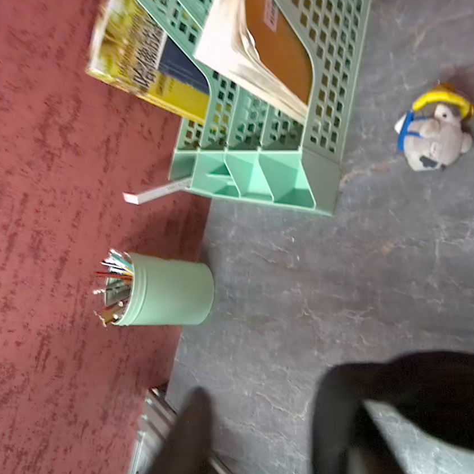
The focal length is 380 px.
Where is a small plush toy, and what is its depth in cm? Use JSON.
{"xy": [434, 139], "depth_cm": 40.1}
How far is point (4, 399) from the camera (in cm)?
60.4
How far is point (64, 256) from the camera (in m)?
0.645
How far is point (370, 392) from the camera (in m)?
0.089
